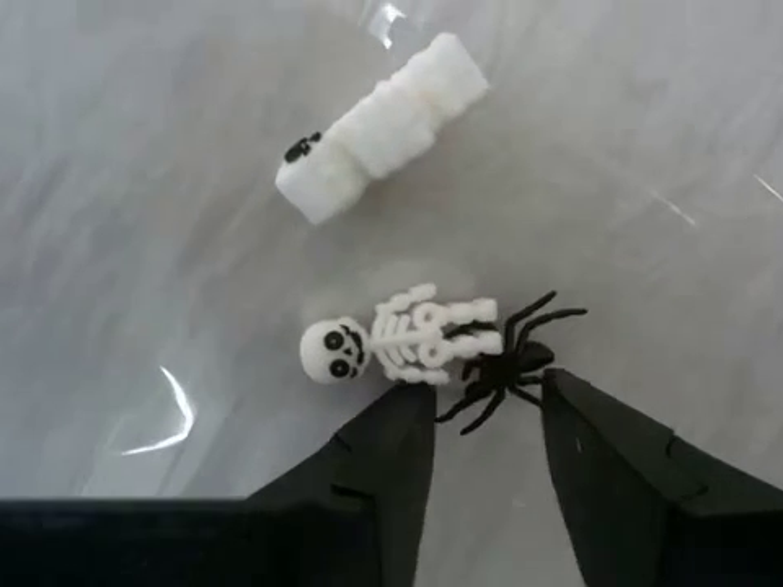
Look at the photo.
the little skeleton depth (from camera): 0.08 meters
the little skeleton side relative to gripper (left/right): Left
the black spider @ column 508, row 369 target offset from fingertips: Right 0.00 meters / up 0.01 meters / back 0.01 meters
